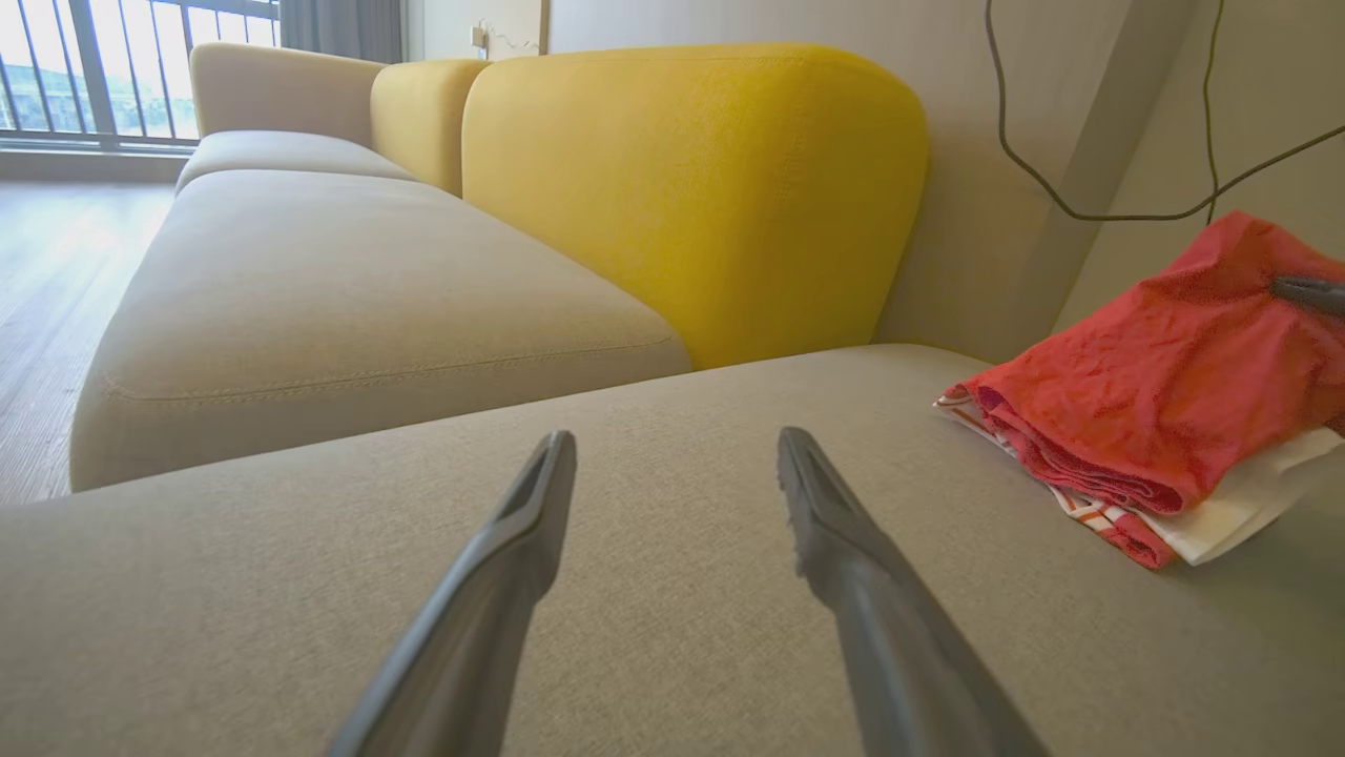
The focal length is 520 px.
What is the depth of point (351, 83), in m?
2.106
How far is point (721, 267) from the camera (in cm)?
63.8
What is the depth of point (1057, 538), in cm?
27.1
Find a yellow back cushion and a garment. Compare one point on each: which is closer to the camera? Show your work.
Yellow back cushion: at (682, 189), depth ~ 67.0 cm
Garment: at (1156, 390), depth ~ 31.0 cm
Depths: 31.0 < 67.0
Closer: garment
